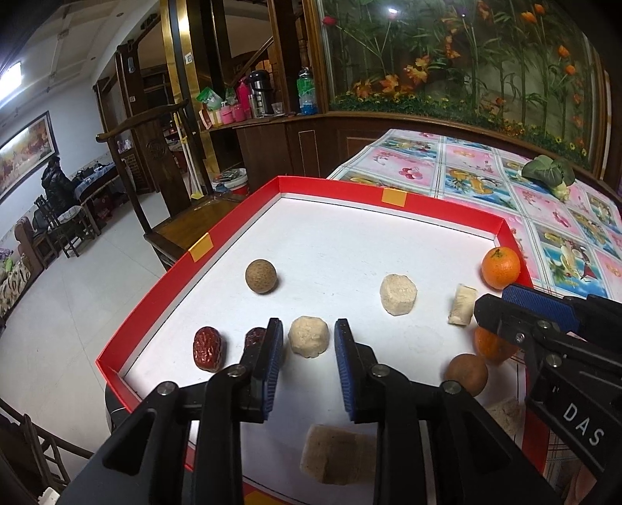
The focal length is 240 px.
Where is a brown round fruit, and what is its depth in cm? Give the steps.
Pixel: (261, 276)
Opposite edges: (255, 260), (266, 293)
Apparent span = √((266 - 255)² + (293 - 260)²) = 35 px
Physical span ≈ 2.4 cm
Depth = focal length × physical span / apparent span = 240 × 2.4 / 35 = 16.5 cm
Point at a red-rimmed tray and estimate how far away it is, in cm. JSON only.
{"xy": [334, 185], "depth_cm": 24.9}
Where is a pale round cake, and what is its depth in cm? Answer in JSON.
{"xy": [308, 335], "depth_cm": 12.6}
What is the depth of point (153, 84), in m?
2.83
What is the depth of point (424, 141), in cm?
48.4
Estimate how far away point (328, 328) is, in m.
0.13
